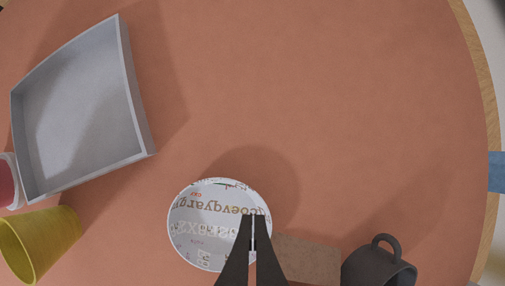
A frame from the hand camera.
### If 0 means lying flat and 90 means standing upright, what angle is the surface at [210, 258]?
63 deg

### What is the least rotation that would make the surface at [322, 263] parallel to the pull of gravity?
47 deg

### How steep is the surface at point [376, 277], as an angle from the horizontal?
89 deg

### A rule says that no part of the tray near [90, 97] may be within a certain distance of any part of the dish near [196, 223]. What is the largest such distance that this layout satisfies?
4.5 centimeters

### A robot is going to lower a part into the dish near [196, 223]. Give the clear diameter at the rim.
9.9 centimeters

